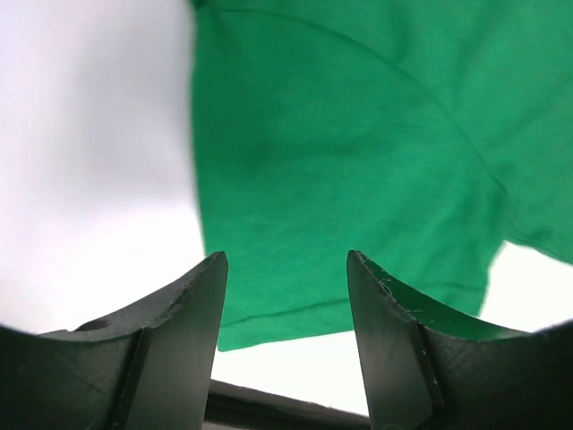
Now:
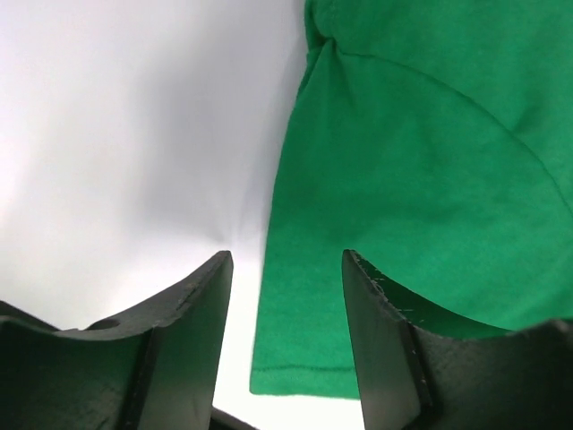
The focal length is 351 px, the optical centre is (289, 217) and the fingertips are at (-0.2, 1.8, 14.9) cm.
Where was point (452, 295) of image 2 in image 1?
[377, 220]
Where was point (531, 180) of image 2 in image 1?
[417, 103]
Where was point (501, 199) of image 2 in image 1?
[397, 124]
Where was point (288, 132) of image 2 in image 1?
[194, 92]
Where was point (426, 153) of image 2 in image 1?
[322, 93]
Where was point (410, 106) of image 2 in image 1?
[296, 51]
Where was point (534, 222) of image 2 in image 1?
[429, 140]
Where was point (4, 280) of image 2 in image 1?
out of view
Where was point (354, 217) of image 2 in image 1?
[272, 162]
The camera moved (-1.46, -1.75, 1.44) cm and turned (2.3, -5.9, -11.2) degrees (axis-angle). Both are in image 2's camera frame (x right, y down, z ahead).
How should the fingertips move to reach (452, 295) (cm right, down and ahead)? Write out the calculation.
Same point in image 1: (377, 220)
Lens distortion: small
Without the rotation = (377, 220) rotated by (-2.3, 5.9, 11.2) degrees = (413, 256)
Disparity in x = 413 - 452 = -39 px
Pixels from centre = 413 - 289 = 124 px
Depth = (focal length × move right - pixels from centre × move ahead) / disparity = (351 × (-1.46) - 124 × 1.44) / (-39) = (-512.46 - 178.56) / (-39) = -691.02 / (-39) = 17.7 cm
Right of the camera = (x - centre x) × depth / focal length = (452 - 289) × 17.7 / 351 = 8.2 cm
Down from the camera = (y - centre y) × depth / focal length = (295 - 217) × 17.7 / 351 = 3.9 cm
From the fingertips = (right, down, depth) - fingertips = (8.2, 3.9, 17.7) - (-0.2, 1.8, 14.9) = (8.4, 2.1, 2.8) cm
Would closing now pinch that exact spot? no
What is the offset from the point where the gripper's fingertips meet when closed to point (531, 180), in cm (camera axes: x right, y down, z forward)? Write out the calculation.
Same point in image 1: (417, 103)
Lens distortion: small
Without the rotation = (417, 103) rotated by (-2.3, 5.9, 11.2) degrees = (477, 145)
Disparity in x = 477 - 531 = -54 px
Pixels from centre = 477 - 289 = 188 px
Depth = (focal length × move right - pixels from centre × move ahead) / disparity = (351 × (-1.46) - 188 × 1.44) / (-54) = (-512.46 - 270.72) / (-54) = -783.18 / (-54) = 14.5 cm
Right of the camera = (x - centre x) × depth / focal length = (531 - 289) × 14.5 / 351 = 10.0 cm
Down from the camera = (y - centre y) × depth / focal length = (180 - 217) × 14.5 / 351 = -1.5 cm
From the fingertips = (right, down, depth) - fingertips = (10.0, -1.5, 14.5) - (-0.2, 1.8, 14.9) = (10.2, -3.3, -0.4) cm
Would closing now pinch that exact spot? no
